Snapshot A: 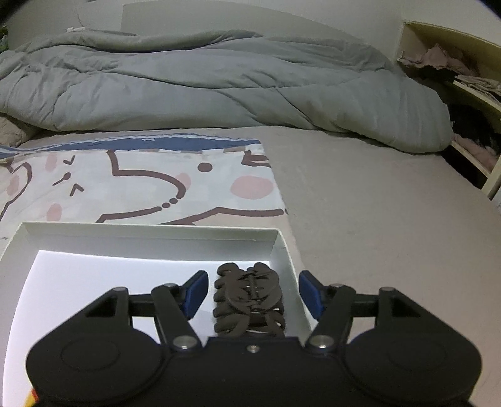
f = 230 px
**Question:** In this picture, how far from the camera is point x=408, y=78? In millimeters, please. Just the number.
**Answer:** 724

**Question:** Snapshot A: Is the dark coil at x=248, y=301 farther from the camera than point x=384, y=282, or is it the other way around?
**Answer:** point x=384, y=282

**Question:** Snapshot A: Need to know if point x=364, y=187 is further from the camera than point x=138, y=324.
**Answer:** Yep.

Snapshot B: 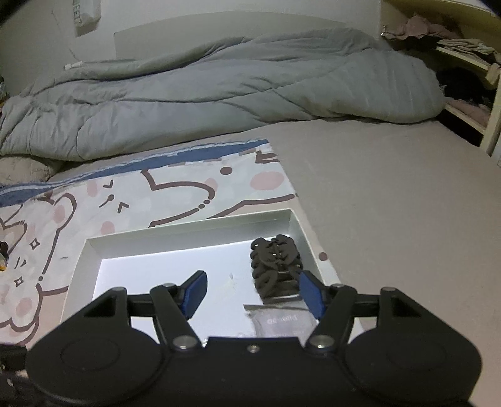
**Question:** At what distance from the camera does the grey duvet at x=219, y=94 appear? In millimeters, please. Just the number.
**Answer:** 585

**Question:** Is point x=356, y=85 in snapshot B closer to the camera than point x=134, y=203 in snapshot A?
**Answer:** Nope.

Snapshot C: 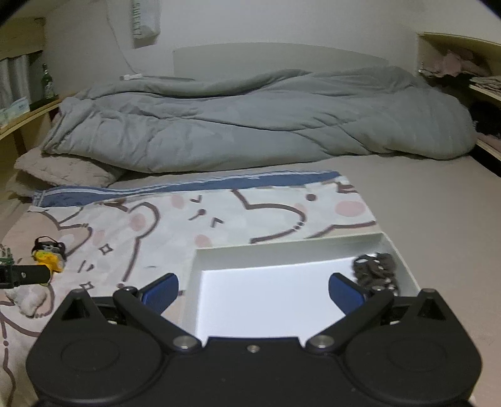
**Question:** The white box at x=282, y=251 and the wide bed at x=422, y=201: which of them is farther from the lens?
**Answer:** wide bed

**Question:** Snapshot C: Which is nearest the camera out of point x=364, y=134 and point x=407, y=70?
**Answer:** point x=364, y=134

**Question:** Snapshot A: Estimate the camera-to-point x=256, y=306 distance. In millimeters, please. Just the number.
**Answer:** 170

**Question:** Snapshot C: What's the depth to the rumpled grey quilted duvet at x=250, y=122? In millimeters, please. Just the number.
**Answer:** 673

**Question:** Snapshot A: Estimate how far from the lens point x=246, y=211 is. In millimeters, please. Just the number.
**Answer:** 314

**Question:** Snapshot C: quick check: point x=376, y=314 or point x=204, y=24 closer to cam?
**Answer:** point x=376, y=314

